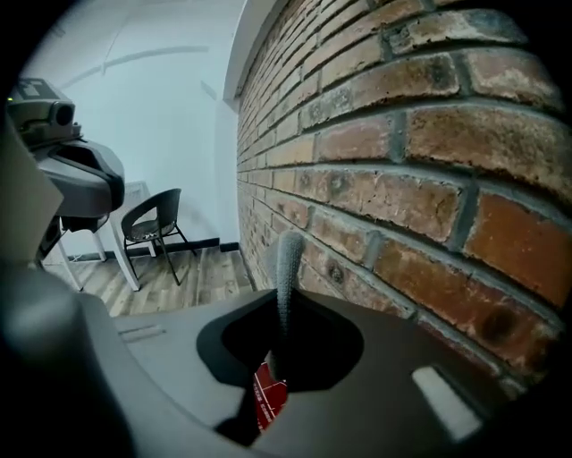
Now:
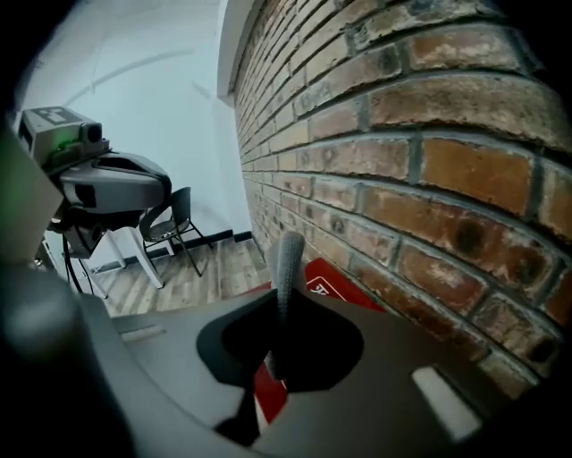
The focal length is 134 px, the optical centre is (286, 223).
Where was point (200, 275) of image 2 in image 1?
[179, 283]
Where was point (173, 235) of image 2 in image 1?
[156, 237]
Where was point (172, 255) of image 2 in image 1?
[153, 256]
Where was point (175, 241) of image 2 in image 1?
[157, 243]
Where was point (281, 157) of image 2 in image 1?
[277, 174]
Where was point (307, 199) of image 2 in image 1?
[301, 231]
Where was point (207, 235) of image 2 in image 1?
[192, 241]
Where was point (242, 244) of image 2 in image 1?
[228, 255]
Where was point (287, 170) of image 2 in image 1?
[282, 190]
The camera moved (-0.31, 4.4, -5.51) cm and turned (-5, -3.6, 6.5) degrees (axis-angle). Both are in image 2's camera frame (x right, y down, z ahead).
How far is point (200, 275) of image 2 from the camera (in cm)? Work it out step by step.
Match in image 1: (179, 283)
Lens distortion: too large to triangulate
Estimated depth ≈ 95.2 cm
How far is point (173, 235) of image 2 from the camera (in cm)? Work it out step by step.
Match in image 1: (156, 237)
Lens distortion: too large to triangulate
Estimated depth ≈ 86.0 cm
